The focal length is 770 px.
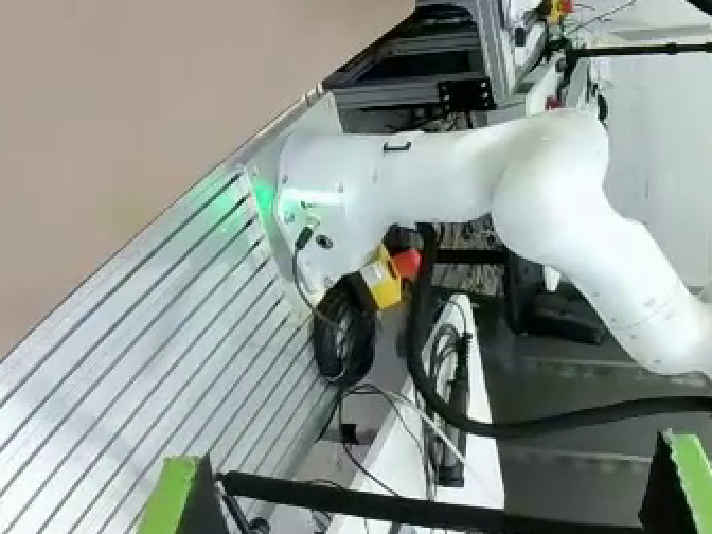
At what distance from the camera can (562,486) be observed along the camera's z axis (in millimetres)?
3122

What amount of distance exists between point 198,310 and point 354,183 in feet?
0.787

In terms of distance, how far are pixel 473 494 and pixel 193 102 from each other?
102.0 centimetres

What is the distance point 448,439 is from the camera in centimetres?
117.8

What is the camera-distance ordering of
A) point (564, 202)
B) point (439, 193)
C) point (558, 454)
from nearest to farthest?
point (564, 202)
point (439, 193)
point (558, 454)

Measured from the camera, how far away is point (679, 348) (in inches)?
34.33

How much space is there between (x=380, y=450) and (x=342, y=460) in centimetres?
5.4

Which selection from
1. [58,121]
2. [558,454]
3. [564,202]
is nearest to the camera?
[58,121]

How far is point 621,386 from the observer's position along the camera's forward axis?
11.331ft

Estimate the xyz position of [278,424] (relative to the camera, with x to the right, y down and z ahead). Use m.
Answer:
(-0.104, 0.207, 1.000)

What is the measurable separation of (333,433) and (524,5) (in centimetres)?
130.4

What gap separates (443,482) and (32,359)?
0.759 meters

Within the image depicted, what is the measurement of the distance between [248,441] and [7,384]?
0.388 metres

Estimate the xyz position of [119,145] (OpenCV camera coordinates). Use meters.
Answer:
(-0.172, -0.087, 0.536)

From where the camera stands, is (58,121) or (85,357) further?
(85,357)

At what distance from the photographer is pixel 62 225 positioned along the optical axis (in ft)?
1.609

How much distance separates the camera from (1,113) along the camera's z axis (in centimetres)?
43.5

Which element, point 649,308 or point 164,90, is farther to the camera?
point 649,308

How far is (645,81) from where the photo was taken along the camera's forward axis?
11.115 feet

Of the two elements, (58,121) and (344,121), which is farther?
(344,121)

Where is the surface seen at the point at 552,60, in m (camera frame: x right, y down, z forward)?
(0.591, -0.635, 2.242)

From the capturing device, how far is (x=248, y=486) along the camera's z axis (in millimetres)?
705

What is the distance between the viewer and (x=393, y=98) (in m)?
2.119
